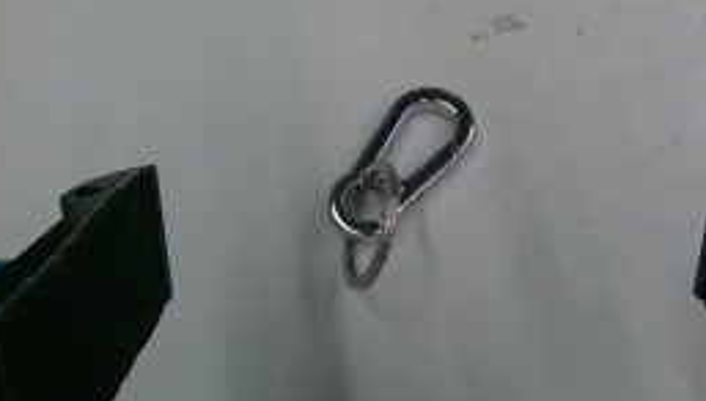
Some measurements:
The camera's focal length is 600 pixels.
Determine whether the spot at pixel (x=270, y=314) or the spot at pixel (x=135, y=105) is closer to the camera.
That's the spot at pixel (x=270, y=314).
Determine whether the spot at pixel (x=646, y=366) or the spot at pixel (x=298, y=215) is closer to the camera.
That's the spot at pixel (x=646, y=366).
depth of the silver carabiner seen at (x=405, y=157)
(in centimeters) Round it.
Looks like 16 cm.
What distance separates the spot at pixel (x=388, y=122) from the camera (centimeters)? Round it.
That's 16 cm.
